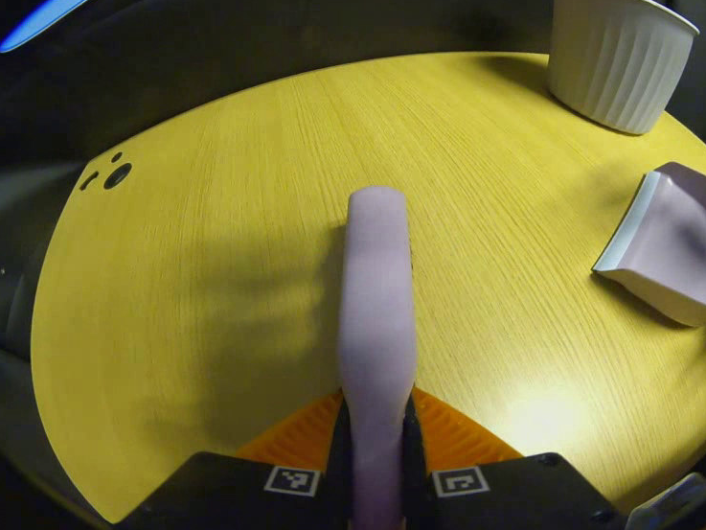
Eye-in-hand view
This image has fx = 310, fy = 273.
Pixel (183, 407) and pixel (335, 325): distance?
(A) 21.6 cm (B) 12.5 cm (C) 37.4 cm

B

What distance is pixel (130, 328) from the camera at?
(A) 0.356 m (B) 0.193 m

B

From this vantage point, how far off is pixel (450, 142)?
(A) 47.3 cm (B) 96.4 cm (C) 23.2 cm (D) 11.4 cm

C

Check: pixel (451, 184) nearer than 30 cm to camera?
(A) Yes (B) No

A

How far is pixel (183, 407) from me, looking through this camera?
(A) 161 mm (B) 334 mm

A

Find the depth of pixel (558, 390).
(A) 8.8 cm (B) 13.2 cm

B

